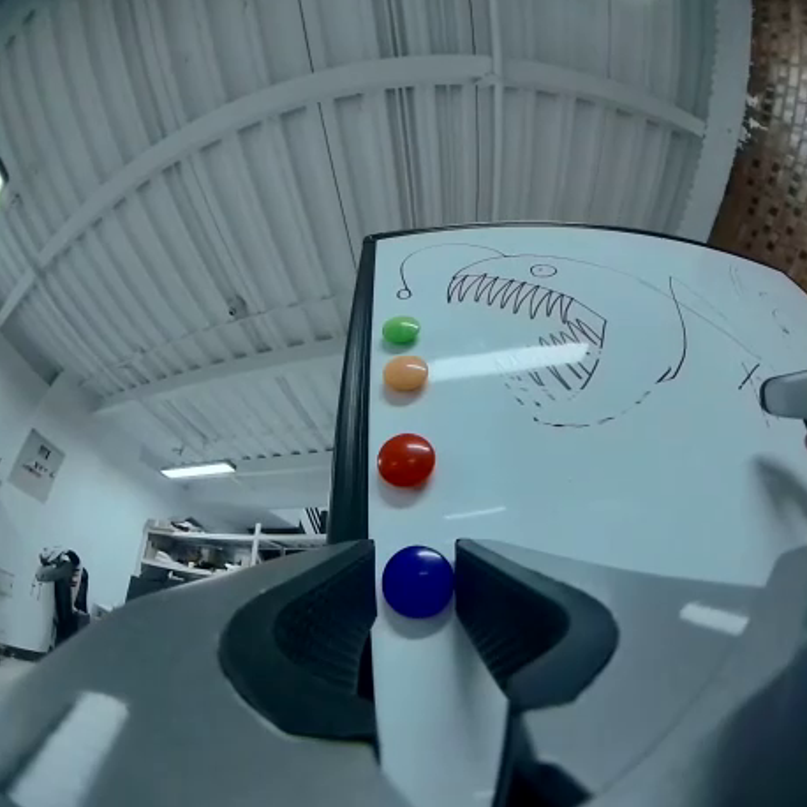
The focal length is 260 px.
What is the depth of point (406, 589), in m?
0.10
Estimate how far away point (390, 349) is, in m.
0.20
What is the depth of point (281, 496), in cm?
319.1
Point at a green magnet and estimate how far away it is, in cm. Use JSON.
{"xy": [400, 328], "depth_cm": 19.8}
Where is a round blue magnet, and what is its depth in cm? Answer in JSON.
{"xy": [416, 577], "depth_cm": 9.9}
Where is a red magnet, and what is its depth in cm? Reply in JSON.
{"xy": [404, 460], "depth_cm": 12.8}
